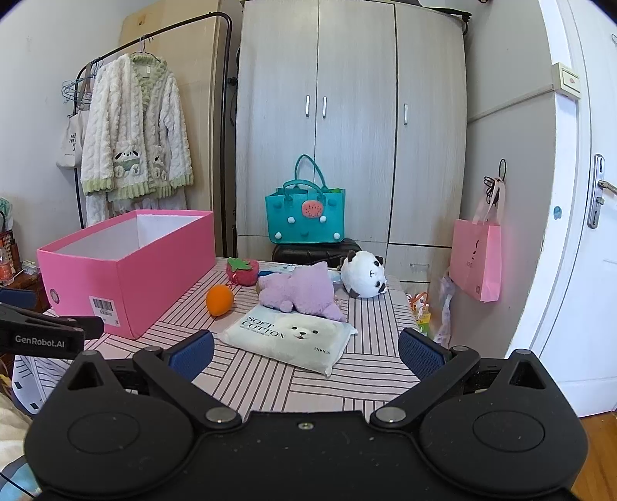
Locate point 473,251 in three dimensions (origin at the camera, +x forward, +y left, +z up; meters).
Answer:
(0.897, -0.598, 0.055)

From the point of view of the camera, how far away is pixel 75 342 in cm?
12.9

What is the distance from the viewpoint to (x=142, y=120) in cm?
89.9

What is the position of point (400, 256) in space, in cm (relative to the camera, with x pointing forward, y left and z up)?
(125.7, -43.3, 4.5)

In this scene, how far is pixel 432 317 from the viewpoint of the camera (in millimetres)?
1226

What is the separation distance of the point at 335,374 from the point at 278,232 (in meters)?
0.837

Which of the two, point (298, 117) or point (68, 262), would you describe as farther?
point (298, 117)

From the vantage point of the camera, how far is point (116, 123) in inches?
31.12

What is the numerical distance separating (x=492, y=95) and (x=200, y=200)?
1.395 m

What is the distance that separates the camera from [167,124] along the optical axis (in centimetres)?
103.7

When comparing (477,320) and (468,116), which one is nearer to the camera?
(477,320)

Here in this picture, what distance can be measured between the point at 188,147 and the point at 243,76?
0.400m

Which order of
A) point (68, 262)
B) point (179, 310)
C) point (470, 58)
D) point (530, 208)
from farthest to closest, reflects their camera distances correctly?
point (470, 58), point (530, 208), point (179, 310), point (68, 262)

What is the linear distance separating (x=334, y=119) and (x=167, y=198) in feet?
2.755

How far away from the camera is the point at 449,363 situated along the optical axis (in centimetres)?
8.0

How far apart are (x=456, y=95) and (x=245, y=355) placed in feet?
4.279

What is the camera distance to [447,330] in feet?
3.868

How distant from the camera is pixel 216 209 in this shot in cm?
138.2

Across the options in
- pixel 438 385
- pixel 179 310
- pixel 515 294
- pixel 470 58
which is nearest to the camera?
pixel 438 385

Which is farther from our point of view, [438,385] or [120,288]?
[120,288]

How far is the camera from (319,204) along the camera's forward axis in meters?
1.009

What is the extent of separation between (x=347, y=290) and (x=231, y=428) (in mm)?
401

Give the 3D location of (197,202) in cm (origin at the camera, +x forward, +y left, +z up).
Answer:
(133.3, 53.4, 31.7)
